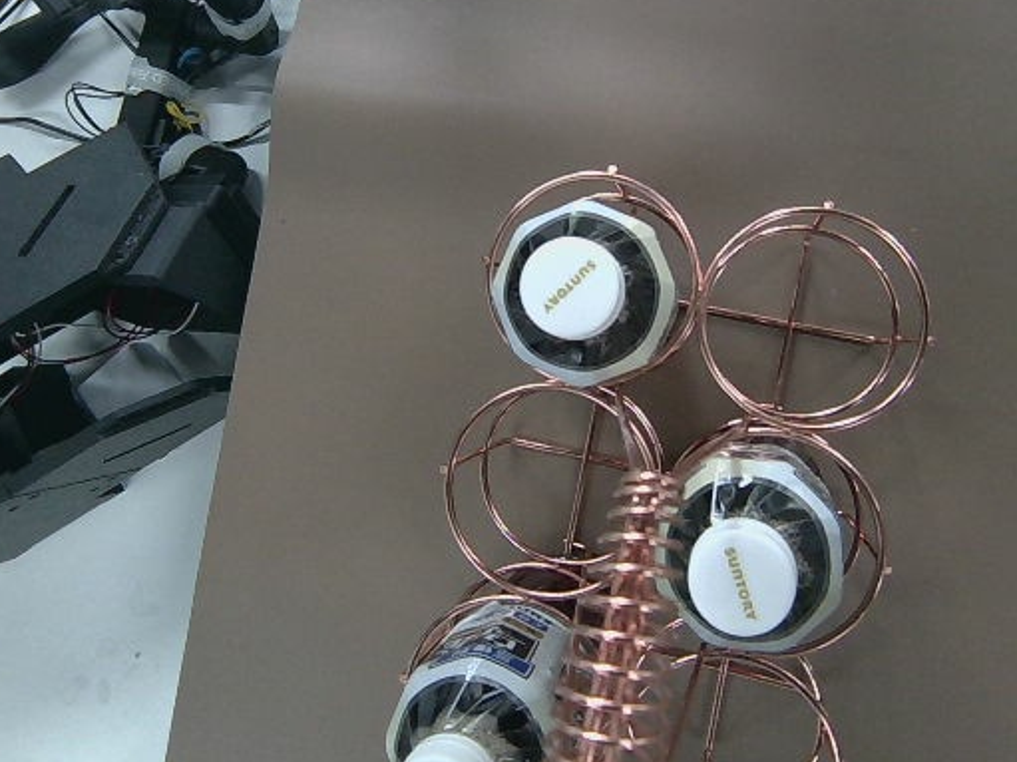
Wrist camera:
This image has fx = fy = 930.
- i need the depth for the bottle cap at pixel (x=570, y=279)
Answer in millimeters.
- 267 millimeters
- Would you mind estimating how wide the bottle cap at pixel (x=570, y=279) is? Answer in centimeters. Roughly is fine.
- 3 centimeters
